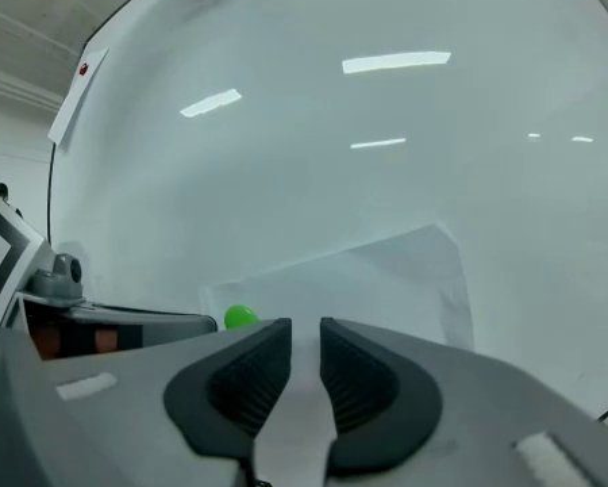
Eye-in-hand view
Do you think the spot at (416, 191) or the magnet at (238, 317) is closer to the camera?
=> The spot at (416, 191)
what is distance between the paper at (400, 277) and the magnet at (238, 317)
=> About 124 mm
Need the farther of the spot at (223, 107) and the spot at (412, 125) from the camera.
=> The spot at (223, 107)
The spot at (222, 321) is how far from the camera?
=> About 161 mm
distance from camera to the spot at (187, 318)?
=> About 138 mm
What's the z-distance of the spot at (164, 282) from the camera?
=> About 177 mm
